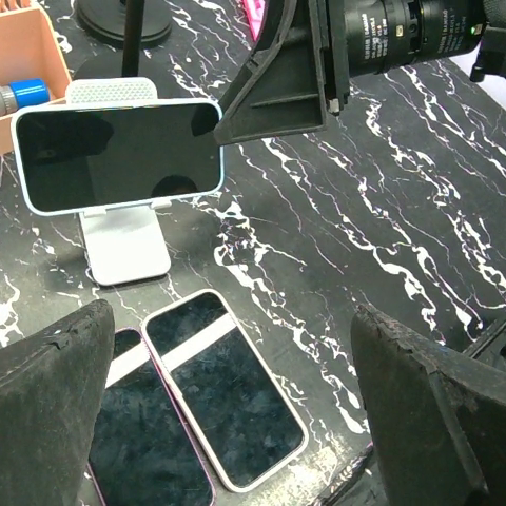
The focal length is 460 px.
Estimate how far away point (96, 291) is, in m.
0.376
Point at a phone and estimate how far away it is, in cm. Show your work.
Position in the image: (248, 427)
Endpoints: (177, 302), (273, 472)
Span in the image = sqrt((273 - 177)**2 + (472 - 302)**2) = 195 px
True span ~ 15.0 cm
Distance from the camera = focal length * true span / span in the image = 460 * 15.0 / 195 = 35.4 cm
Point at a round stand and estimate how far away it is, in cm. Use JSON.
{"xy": [108, 21], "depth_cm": 51.4}
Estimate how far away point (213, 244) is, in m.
0.428
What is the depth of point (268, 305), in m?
0.413
